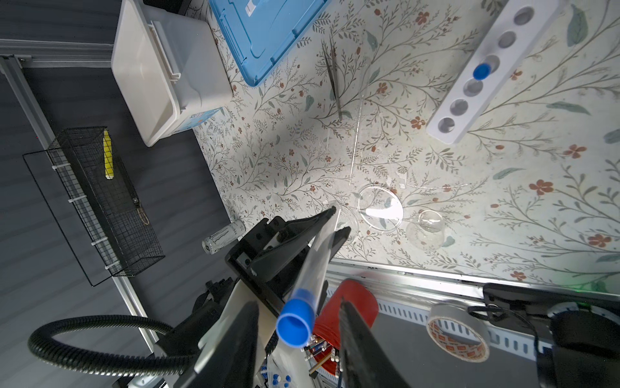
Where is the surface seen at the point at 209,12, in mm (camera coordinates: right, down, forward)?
(-220, -409, 538)

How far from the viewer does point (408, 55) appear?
309mm

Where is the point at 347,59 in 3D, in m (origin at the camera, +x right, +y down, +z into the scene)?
(0.083, -0.204, 0.365)

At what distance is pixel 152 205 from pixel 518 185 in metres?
0.91

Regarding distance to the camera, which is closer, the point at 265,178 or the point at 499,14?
the point at 499,14

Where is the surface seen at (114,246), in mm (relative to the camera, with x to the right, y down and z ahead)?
(-543, 157, 640)

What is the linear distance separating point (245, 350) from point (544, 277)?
0.42 m

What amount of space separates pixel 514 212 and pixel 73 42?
42.20 inches

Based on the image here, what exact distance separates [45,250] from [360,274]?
2.659ft

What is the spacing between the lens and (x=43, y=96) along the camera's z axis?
59.3cm

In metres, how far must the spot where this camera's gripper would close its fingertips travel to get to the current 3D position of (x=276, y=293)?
0.10

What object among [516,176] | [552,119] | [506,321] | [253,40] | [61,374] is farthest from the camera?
[61,374]

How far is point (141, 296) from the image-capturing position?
700 mm

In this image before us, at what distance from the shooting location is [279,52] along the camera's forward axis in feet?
1.45

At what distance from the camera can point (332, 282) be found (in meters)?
0.60

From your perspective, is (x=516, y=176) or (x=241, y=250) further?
(x=516, y=176)

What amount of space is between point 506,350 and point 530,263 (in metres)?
0.17

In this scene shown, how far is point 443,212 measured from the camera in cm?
35.1

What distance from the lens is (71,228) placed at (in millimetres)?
599

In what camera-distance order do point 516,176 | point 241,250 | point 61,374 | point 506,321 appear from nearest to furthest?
point 241,250 < point 516,176 < point 506,321 < point 61,374

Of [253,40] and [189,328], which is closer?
[189,328]

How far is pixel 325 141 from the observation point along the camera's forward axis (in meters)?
0.45

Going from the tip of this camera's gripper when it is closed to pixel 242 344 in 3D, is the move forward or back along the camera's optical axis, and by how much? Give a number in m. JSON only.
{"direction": "back", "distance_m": 0.025}

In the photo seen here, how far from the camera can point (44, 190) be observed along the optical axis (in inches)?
22.56

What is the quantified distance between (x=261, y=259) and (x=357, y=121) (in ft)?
0.99

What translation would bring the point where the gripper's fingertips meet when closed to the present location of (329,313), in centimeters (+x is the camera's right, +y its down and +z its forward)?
(6.9, 20.4, 38.1)

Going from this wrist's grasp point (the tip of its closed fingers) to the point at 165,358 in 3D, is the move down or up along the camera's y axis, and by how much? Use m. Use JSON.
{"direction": "down", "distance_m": 0.071}
